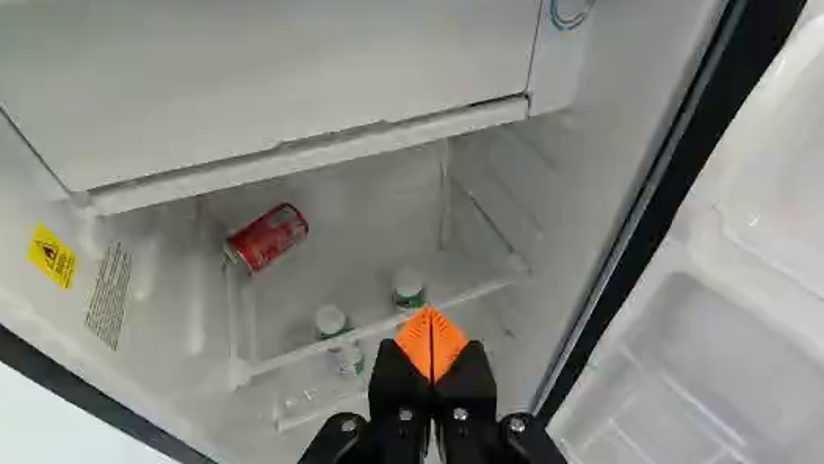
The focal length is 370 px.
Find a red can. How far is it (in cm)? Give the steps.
Position in the image: (267, 237)
Edges: (253, 219), (278, 258)
Size in the image = √((278 − 253)² + (258 − 219)²) = 46 px
Real size ≈ 6.8 cm
Depth = focal length × real size / size in the image = 370 × 6.8 / 46 = 54.7 cm
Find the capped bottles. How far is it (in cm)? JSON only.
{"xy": [409, 289], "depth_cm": 55.6}
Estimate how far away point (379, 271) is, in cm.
72.7
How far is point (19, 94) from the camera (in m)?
0.18
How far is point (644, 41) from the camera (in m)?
0.26
